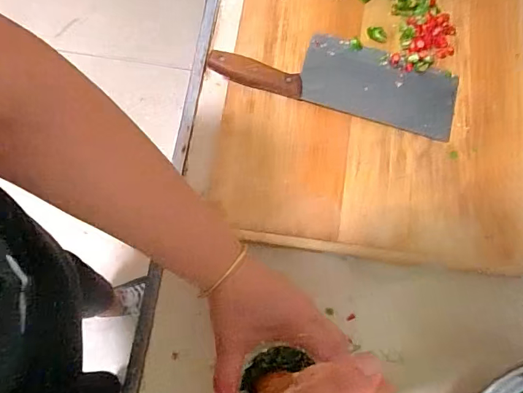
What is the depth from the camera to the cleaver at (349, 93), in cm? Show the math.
Edge pixels: (208, 55), (452, 124)
Real size parallel to the image plane ~ 32.0 cm
Size in the image = sqrt((452 - 208)**2 + (124 - 55)**2) = 254 px
Focal length ~ 400 px
Distance = focal length * real size / size in the image = 400 * 32.0 / 254 = 50.4 cm
